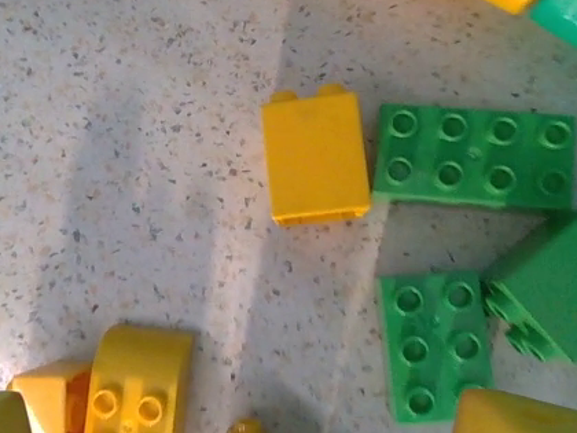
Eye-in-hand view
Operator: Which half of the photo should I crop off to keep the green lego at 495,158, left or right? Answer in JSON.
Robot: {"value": "left"}
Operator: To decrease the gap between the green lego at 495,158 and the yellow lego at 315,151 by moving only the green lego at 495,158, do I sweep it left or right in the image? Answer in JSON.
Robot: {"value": "left"}
